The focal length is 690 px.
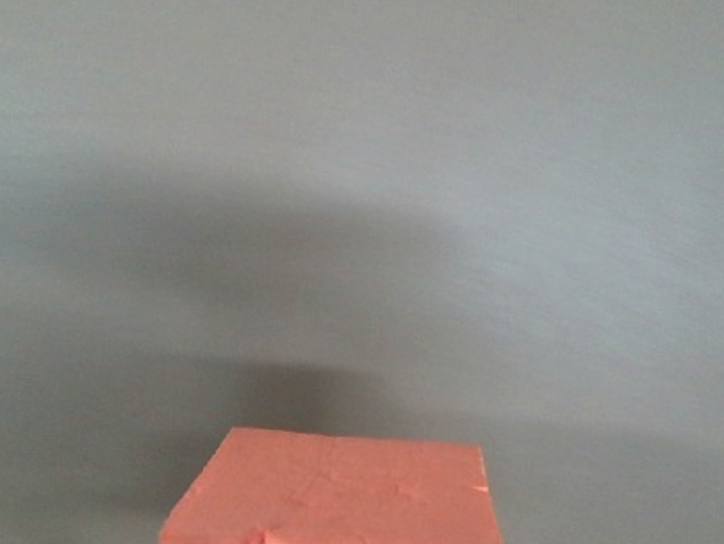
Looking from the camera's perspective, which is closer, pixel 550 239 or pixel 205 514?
pixel 205 514

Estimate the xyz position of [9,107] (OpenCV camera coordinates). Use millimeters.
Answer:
(-128, -59, 259)

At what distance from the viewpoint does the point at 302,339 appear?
0.844ft

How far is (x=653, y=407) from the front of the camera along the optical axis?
251 mm

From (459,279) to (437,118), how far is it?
0.191 feet

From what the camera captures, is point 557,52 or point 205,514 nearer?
point 205,514

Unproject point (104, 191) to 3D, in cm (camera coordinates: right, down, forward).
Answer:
(-9.4, -2.9, 25.8)

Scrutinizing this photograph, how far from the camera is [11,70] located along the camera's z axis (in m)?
0.26

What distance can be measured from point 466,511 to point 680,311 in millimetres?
155

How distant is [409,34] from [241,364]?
13.4 centimetres

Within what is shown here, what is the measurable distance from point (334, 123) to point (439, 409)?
112 millimetres

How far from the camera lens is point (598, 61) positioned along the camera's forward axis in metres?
0.25

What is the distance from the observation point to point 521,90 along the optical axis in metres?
0.25

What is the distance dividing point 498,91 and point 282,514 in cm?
17.5

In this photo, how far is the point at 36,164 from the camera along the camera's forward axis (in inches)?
10.21

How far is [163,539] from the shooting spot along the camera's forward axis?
118 millimetres

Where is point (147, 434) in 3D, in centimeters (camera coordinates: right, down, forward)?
(-8.2, 6.2, 26.2)

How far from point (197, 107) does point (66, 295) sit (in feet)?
0.28

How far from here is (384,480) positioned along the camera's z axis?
0.474 feet

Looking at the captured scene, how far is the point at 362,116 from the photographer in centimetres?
25.2

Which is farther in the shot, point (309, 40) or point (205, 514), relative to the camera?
point (309, 40)
